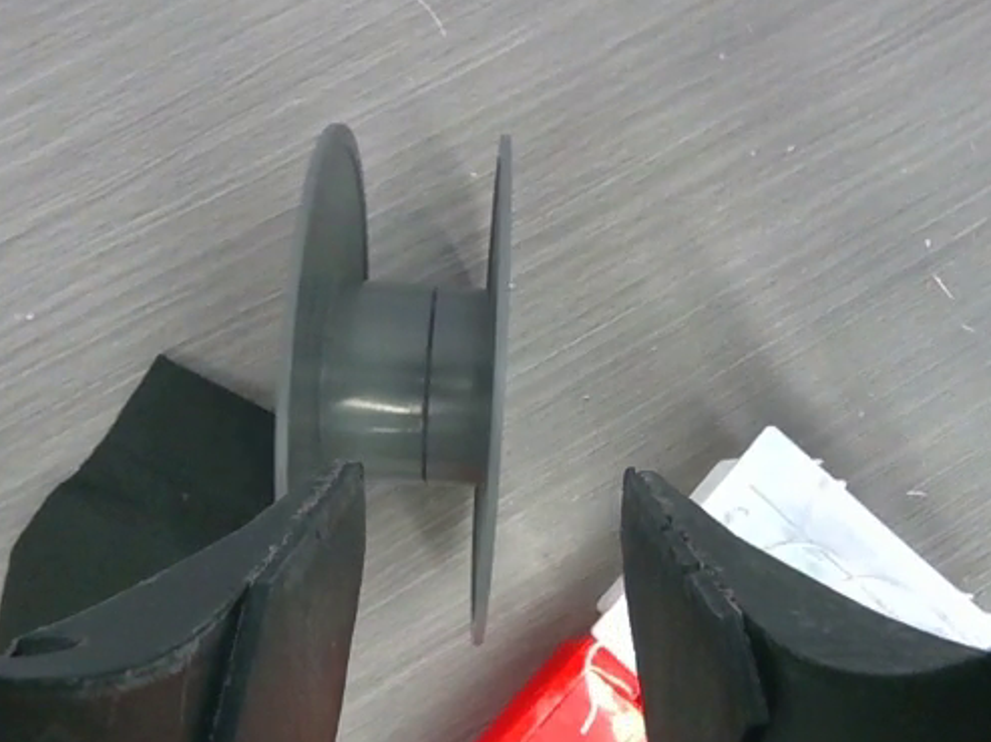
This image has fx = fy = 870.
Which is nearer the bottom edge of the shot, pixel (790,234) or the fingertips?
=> the fingertips
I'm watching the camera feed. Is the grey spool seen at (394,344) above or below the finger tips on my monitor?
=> above
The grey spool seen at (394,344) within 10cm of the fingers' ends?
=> no
